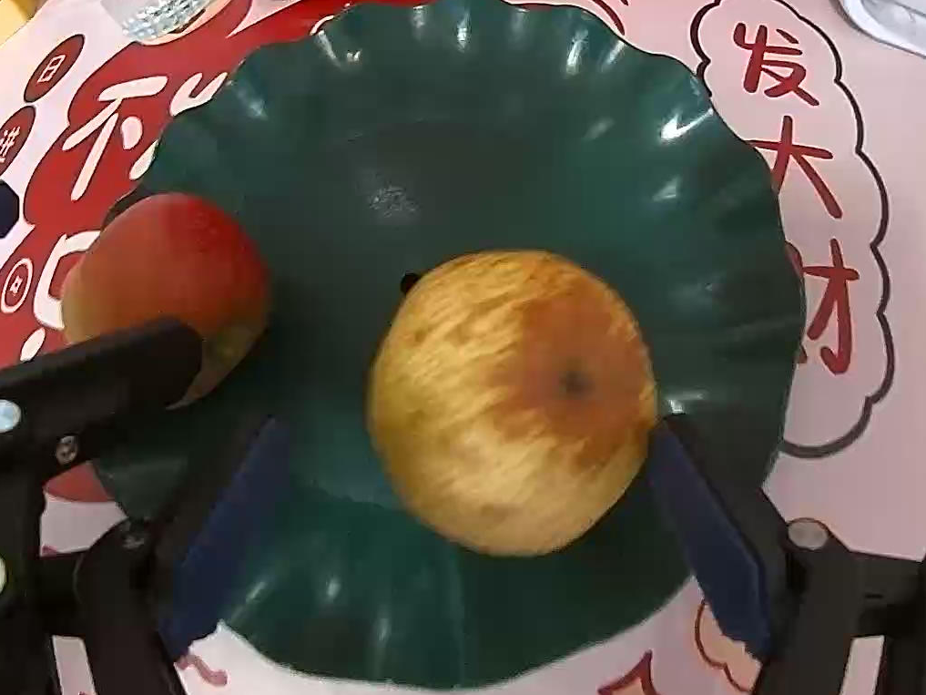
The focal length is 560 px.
Which of the speckled yellow pear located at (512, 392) or the red-yellow apple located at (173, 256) could be slid right, as the camera sees it, without getting any closer to the other? the speckled yellow pear
If this photo were rotated 180 degrees, which would then sit nearer the top edge, the speckled yellow pear or the red-yellow apple? the speckled yellow pear
If the red-yellow apple were moved to the other side of the speckled yellow pear, which way would it travel in the picture, right or left? right
